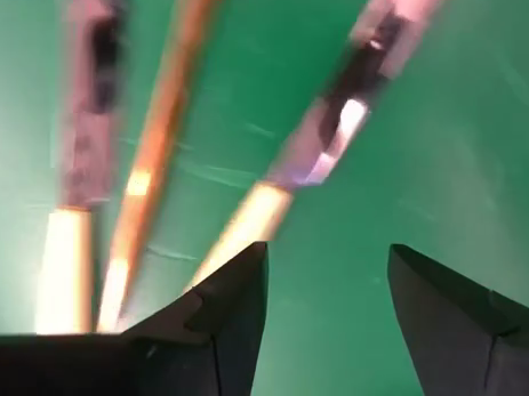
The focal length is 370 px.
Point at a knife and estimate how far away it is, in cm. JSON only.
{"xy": [95, 11], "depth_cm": 11.5}
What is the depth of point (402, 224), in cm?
14.4
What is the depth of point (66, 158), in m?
0.139
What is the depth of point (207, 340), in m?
0.056
